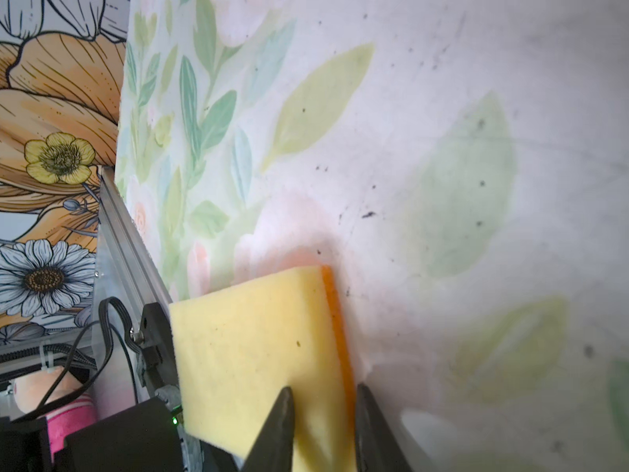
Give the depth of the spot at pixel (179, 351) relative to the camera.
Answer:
approx. 151mm
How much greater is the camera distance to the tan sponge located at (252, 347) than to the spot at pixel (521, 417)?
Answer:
approx. 42mm
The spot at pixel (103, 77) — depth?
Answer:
approx. 302mm
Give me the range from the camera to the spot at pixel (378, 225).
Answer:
approx. 89mm
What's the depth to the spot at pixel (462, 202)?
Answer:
approx. 71mm
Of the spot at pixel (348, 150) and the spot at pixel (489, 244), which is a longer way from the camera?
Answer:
the spot at pixel (348, 150)
